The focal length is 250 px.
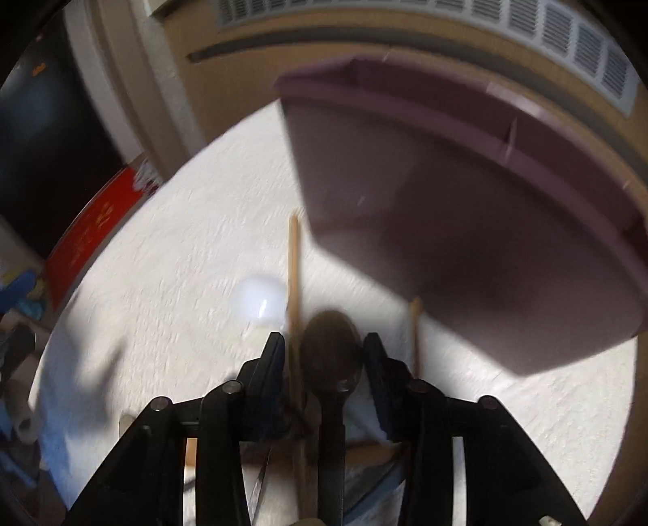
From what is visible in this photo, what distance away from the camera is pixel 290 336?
126mm

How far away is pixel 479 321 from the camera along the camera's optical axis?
0.099 metres

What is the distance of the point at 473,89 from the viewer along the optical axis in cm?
8.0

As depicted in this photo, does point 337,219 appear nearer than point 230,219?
Yes

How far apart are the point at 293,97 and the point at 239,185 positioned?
5.73 inches

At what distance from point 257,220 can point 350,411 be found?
14.2cm

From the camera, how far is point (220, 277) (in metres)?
0.156

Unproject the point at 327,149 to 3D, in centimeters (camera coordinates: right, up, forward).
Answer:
(0.2, 4.7, 8.4)

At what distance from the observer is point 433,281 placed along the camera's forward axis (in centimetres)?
10.4

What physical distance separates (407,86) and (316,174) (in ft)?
0.233

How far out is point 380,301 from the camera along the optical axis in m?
0.139

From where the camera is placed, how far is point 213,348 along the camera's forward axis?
0.434ft

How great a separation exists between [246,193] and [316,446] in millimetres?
190

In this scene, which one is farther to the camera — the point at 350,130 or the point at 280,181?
the point at 280,181

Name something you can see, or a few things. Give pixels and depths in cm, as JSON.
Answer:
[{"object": "dark spoon", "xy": [332, 356], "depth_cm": 11.0}]

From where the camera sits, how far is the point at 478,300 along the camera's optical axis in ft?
0.295

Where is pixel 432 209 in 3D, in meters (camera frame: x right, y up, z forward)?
(0.036, 0.021, 0.074)
